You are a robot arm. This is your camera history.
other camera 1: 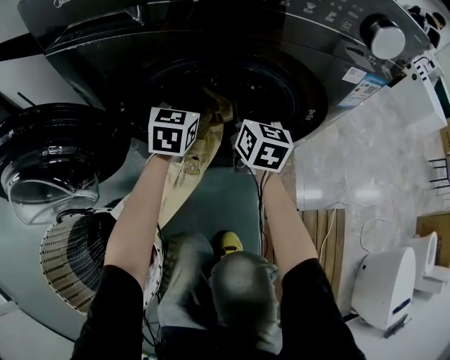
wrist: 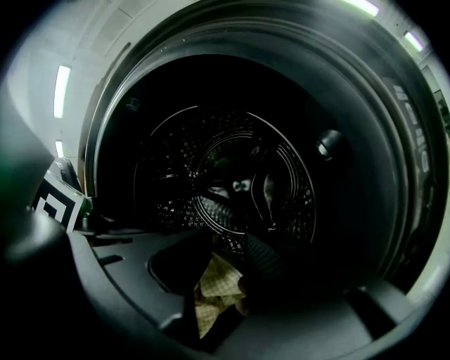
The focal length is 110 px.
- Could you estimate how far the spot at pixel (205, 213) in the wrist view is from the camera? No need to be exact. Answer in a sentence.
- The distance from the camera to the spot at pixel (205, 213) in the wrist view comes out to 519 mm.
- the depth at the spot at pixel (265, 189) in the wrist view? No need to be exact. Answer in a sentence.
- The spot at pixel (265, 189) in the wrist view lies at roughly 426 mm from the camera.
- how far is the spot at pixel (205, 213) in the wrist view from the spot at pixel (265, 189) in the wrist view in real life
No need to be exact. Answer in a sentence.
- Between the spot at pixel (265, 189) in the wrist view and the spot at pixel (205, 213) in the wrist view, the distance is 325 mm.
